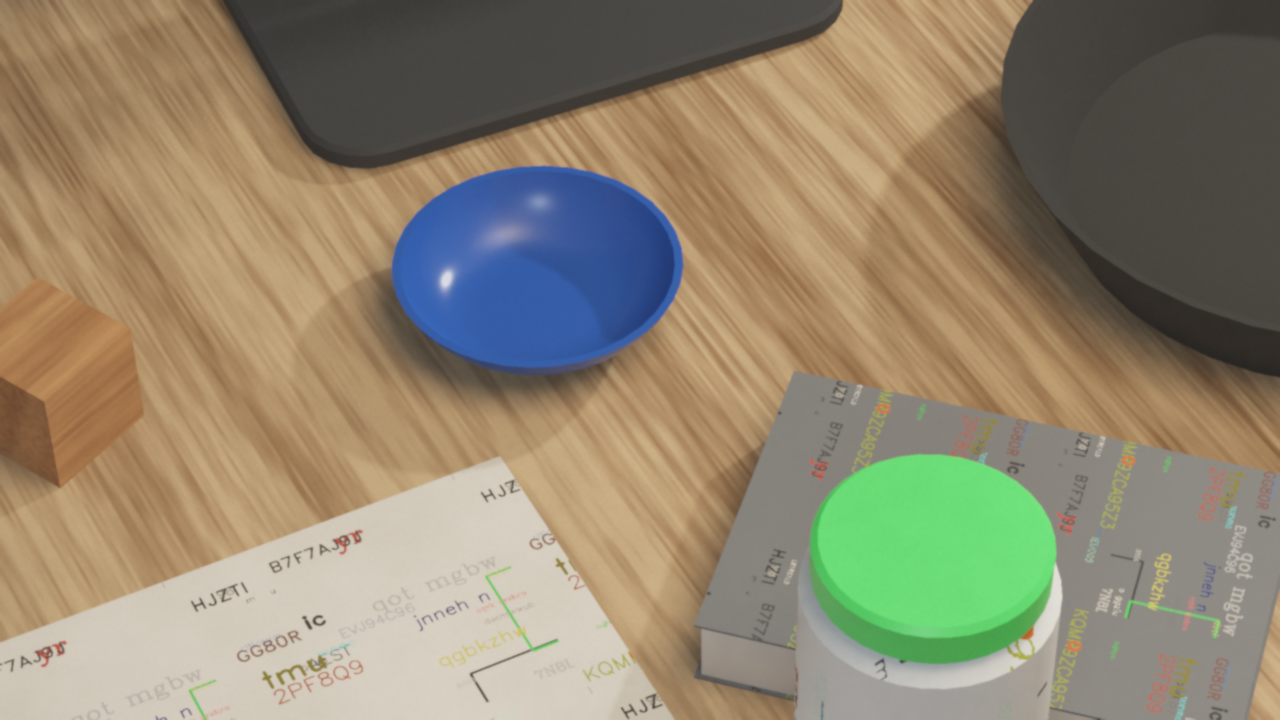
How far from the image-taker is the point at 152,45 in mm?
1363

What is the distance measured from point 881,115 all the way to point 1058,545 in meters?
0.244

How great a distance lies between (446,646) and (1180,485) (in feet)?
0.801

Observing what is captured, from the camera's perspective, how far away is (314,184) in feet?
4.286

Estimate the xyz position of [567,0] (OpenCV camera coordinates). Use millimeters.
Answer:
(-28, -137, 1363)

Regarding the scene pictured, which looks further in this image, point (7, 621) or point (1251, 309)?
point (1251, 309)

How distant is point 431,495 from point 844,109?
0.798 ft

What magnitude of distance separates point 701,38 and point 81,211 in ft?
0.792

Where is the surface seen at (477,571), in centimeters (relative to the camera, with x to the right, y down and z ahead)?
(-5.3, 7.0, 117.3)

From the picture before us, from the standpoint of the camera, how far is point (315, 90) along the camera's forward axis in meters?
1.328

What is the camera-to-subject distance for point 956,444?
117.5cm

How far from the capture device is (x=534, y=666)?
1.144 meters

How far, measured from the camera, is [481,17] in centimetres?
135.7

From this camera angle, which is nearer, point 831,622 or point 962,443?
point 831,622

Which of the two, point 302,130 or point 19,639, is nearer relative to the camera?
point 19,639

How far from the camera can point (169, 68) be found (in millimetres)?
1353

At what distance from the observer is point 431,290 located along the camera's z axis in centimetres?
125.2
